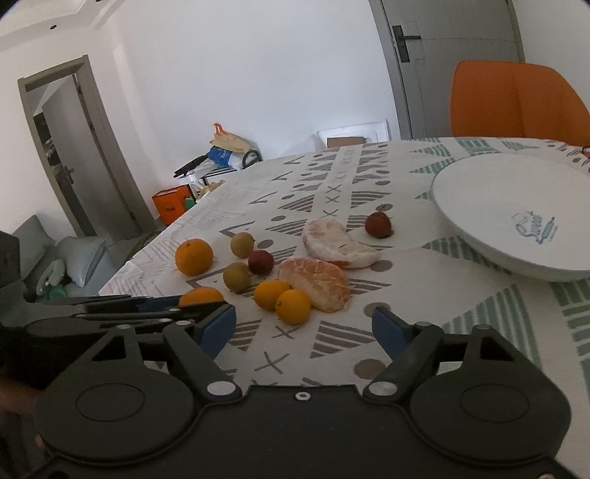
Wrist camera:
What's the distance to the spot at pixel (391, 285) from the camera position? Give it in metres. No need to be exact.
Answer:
0.20 m
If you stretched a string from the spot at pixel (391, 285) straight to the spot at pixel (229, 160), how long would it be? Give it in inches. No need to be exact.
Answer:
71 in
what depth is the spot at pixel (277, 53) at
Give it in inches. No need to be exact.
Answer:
58 in
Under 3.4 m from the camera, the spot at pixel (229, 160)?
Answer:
Yes
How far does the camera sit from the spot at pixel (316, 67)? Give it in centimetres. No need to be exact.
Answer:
146 cm
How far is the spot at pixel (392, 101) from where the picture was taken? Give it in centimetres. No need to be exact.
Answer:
144 cm
